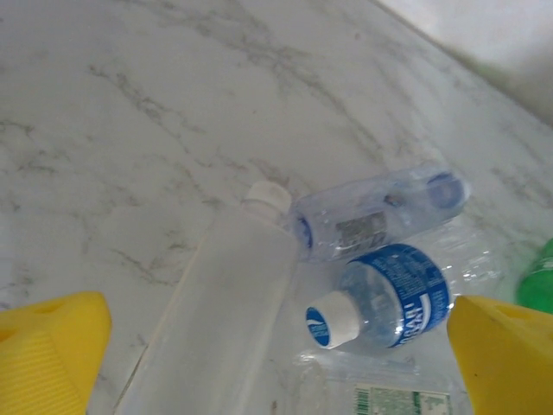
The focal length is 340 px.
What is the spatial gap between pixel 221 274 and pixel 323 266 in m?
0.082

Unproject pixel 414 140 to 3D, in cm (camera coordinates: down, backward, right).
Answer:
(-7.2, -37.1, 15.3)

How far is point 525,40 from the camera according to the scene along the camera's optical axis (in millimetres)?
442

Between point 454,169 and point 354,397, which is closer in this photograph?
point 354,397

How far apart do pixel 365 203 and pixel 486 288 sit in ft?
0.609

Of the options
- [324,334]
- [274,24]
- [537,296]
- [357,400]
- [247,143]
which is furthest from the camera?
[274,24]

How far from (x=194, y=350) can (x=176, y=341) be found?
0.012m

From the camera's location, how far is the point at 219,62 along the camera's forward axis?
306mm

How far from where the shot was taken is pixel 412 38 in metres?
0.457

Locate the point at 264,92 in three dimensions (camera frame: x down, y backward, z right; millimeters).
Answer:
(-105, -313, -10)

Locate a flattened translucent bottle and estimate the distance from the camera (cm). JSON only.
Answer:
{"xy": [216, 329], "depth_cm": 21.7}

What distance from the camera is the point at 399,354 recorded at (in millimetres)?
260

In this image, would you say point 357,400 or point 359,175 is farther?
point 359,175

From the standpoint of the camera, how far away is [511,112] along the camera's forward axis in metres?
0.485

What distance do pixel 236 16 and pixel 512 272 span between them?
387mm

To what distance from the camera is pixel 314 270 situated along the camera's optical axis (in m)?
0.261

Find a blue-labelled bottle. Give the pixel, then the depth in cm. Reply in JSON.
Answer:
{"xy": [384, 303], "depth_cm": 21.0}

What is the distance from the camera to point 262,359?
0.220m

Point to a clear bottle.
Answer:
(380, 212)

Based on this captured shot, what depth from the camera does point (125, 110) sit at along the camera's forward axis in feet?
0.827
